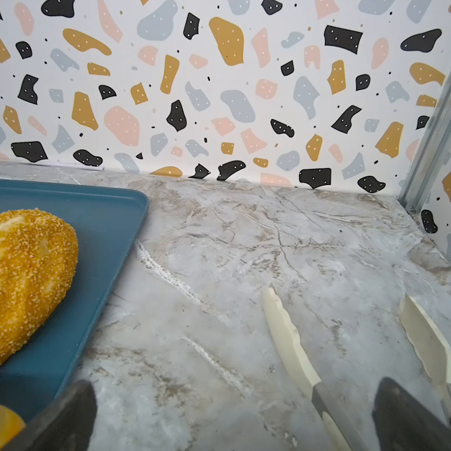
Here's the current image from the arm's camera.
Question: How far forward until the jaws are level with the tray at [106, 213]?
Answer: 27.3 cm along the approach axis.

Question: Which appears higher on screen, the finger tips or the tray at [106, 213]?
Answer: The tray at [106, 213] is higher in the frame.

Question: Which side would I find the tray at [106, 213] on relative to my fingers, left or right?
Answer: Pretty sure it's left.

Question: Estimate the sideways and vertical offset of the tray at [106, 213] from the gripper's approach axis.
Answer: It's 15.9 cm left and 5.9 cm down in the gripper's frame.

